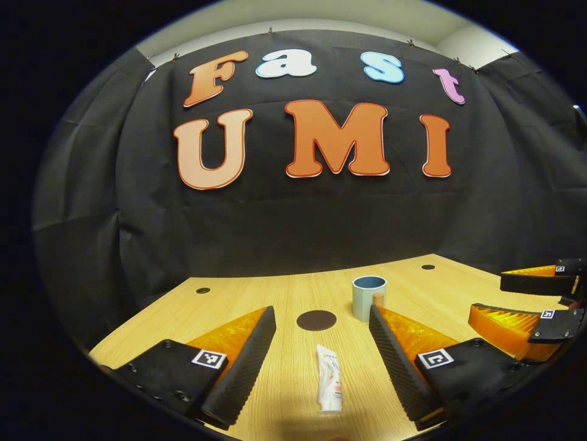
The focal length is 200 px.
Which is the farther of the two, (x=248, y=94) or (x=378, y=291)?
(x=248, y=94)

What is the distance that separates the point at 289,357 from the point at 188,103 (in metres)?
1.037

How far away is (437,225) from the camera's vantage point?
0.677 meters

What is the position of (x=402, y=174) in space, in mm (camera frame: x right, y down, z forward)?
(416, -209, 653)

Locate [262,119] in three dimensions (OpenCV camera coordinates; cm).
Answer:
(-13.0, -43.0, 64.3)

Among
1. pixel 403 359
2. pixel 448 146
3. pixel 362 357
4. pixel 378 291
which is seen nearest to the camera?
pixel 403 359

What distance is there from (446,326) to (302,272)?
0.533 meters

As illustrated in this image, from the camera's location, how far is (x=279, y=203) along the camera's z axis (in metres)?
0.678

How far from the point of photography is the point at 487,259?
49.3 cm

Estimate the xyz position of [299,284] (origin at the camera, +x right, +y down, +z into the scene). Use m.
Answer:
(0.014, 0.226, 0.580)

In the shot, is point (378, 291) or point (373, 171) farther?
point (373, 171)

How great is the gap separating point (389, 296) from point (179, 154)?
0.911 metres

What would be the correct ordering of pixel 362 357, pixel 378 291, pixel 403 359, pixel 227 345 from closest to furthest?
pixel 403 359 < pixel 227 345 < pixel 362 357 < pixel 378 291

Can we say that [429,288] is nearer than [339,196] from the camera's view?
Yes

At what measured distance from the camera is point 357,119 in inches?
24.92

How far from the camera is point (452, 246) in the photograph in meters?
0.621

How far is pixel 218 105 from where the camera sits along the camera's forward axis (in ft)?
2.078

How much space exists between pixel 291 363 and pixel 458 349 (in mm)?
285

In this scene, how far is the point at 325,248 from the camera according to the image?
693 mm

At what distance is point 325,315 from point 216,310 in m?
0.278

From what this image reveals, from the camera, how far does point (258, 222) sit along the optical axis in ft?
2.243

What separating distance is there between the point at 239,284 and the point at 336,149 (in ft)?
2.063

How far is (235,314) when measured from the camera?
411mm
